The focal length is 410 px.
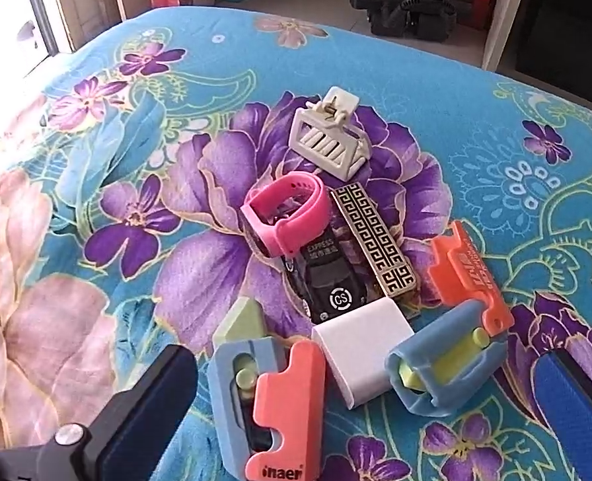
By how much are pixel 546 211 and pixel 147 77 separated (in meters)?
0.356

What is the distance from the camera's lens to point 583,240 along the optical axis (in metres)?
0.229

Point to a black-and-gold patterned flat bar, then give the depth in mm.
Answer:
(375, 240), 228 mm

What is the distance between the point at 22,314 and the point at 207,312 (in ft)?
0.420

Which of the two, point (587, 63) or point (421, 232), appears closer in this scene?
point (421, 232)

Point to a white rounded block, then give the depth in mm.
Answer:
(369, 349), 181 mm

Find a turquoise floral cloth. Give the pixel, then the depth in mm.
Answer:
[25,293], 222 mm

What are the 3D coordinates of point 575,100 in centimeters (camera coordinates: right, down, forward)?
(86.6, -44.8, 99.8)

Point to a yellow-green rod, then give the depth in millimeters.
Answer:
(444, 369), 160 millimeters

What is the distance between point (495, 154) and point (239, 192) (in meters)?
0.188

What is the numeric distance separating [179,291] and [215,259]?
0.094 ft

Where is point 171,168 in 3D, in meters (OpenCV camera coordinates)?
(-0.090, -0.050, 0.277)

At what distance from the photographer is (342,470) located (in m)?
0.171

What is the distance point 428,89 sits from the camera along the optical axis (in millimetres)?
315

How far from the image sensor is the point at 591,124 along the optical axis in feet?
0.937

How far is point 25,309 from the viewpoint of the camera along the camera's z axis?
8.53 inches

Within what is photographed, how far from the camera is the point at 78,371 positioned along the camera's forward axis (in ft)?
0.653

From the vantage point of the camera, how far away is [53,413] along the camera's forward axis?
7.26 inches

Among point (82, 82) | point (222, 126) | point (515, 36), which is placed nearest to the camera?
point (222, 126)

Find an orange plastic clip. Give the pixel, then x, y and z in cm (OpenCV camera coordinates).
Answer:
[468,280], at (8.8, 2.1, 19.5)

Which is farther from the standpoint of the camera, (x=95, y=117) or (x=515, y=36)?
(x=515, y=36)

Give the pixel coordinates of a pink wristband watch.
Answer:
(283, 214)

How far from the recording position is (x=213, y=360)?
19.0cm
